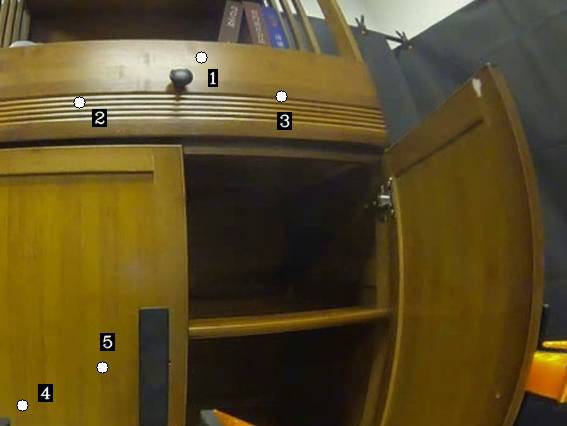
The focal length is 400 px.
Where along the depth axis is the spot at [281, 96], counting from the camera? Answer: about 48.4 centimetres
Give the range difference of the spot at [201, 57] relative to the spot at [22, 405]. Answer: about 15.4 centimetres
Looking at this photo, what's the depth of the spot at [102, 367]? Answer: about 35.2 centimetres
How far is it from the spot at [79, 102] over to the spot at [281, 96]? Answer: about 24.6 centimetres
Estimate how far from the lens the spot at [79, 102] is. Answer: about 38.5 centimetres
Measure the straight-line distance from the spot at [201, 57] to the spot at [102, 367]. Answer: about 43.4 centimetres
